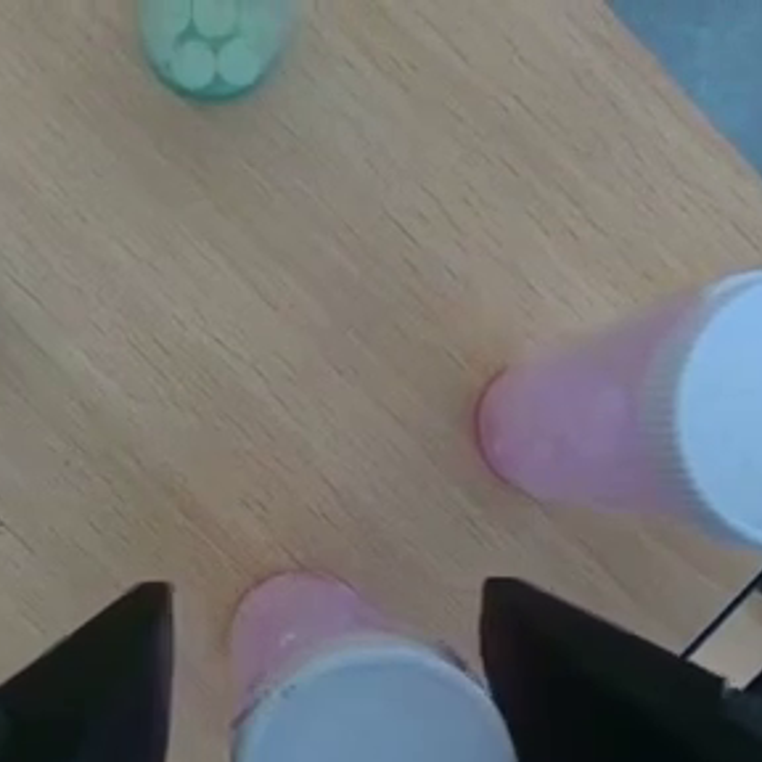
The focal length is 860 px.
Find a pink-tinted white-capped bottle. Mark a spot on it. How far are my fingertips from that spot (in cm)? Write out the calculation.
Where the fingertips would meet: at (338, 615), depth ≈ 10.9 cm
Pink-tinted white-capped bottle: at (366, 755), depth ≈ 7.2 cm
Forward = object depth - fingertip depth = 7.2 - 10.9 = -3.7 cm
Right of the fingertips ≈ -0.1 cm
Down from the fingertips ≈ 0.5 cm
Distance = √(forward² + right² + down²) = √((-3.7)² + (-0.1)² + 0.5²) = 3.7 cm
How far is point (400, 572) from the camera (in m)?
0.138
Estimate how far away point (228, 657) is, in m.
0.136
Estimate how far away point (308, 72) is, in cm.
13.4
